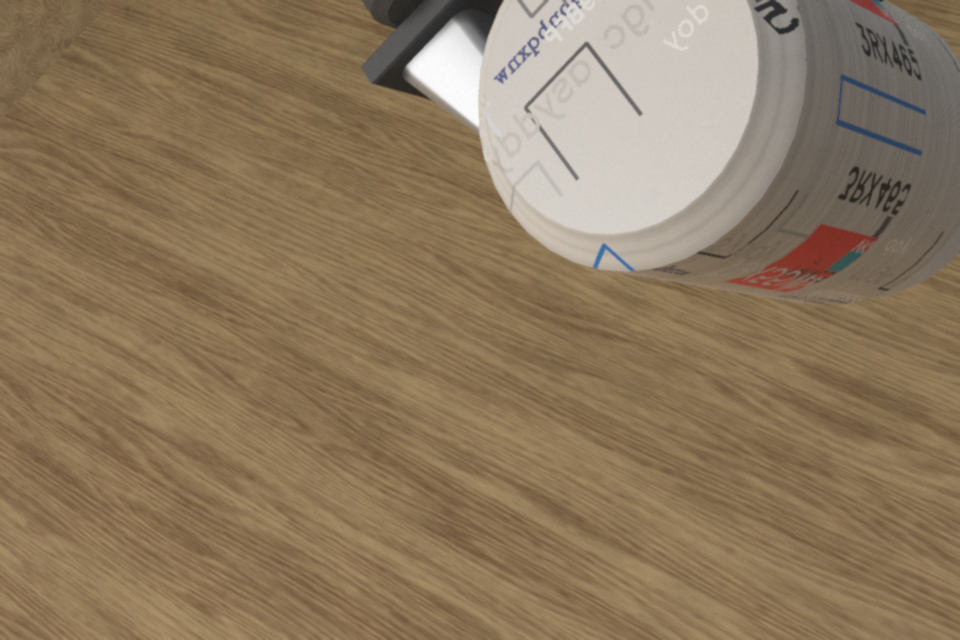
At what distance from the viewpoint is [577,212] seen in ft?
1.057

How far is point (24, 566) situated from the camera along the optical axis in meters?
1.584

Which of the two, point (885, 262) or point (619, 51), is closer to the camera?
point (619, 51)

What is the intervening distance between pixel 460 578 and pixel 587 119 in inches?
43.83

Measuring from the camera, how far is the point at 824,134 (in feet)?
1.034

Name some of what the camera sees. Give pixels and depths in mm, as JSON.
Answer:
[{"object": "jar", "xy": [729, 141], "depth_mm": 306}]

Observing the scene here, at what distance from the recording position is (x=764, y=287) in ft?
1.168

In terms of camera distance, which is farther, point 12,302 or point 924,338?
point 12,302

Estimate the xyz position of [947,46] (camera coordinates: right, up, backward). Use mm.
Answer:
(97, 57, -381)

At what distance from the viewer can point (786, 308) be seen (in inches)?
56.92

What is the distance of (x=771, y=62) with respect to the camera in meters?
0.305

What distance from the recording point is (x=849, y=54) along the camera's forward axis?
322 millimetres

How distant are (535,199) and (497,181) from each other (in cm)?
1.3

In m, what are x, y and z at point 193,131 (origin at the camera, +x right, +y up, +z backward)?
(-0.289, 0.190, -1.844)

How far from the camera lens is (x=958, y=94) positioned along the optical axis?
369 mm

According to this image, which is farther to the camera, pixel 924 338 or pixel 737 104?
pixel 924 338

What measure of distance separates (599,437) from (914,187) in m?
1.093

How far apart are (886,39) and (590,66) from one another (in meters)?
0.060
